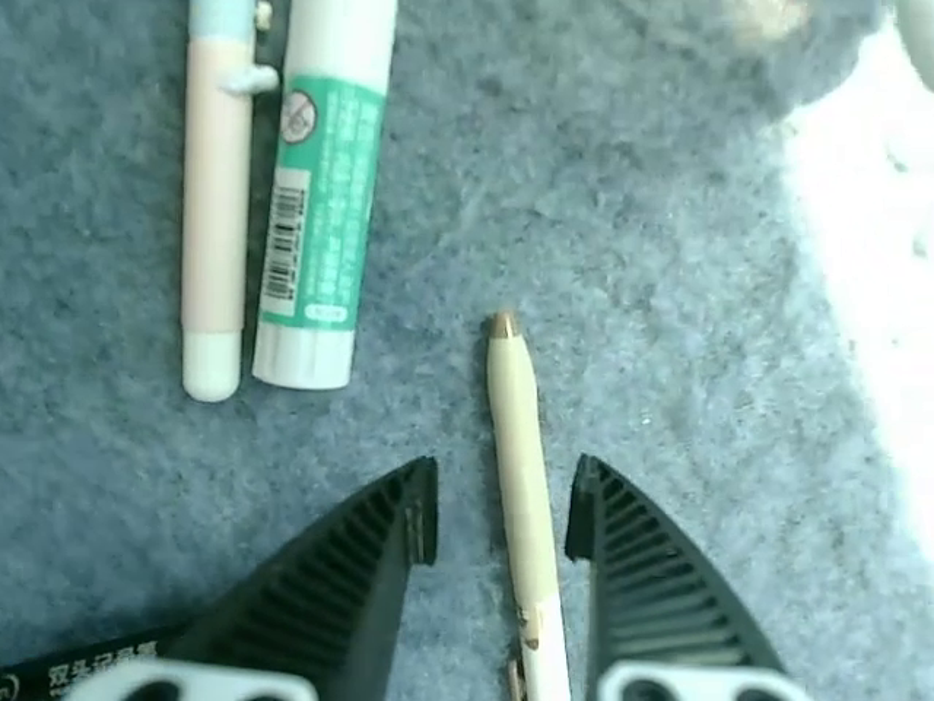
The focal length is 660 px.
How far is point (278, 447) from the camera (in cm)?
14.8
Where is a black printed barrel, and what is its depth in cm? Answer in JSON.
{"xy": [73, 676], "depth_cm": 14.1}
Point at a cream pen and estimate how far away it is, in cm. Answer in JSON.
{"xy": [514, 424], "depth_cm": 14.7}
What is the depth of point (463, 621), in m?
0.160
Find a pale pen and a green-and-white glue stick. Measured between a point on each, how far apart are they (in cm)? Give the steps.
Pale pen: at (216, 192), depth: about 13.0 cm
Green-and-white glue stick: at (324, 192), depth: about 12.4 cm
Offset in the image plane: about 2.3 cm
Depth offset = 13.0 - 12.4 = 0.6 cm
Total distance = sqrt(offset in the image plane^2 + depth offset^2) = sqrt(2.3^2 + 0.6^2) = 2.4 cm
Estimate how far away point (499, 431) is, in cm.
14.9
